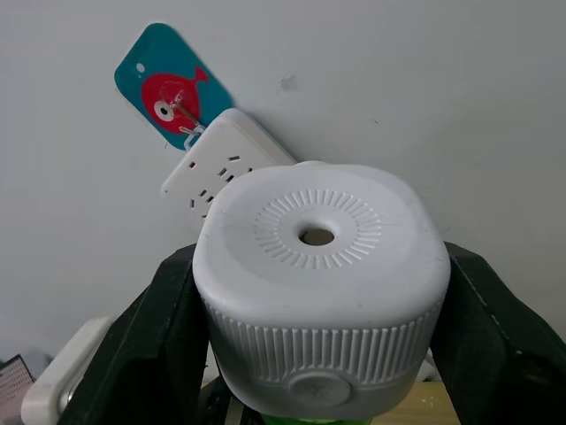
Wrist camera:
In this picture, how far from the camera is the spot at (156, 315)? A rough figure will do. 6 cm
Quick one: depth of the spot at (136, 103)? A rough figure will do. 27 cm
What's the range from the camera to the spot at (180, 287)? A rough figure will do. 7 cm
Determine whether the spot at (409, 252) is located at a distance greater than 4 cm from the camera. yes
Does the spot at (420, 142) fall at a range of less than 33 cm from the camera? yes
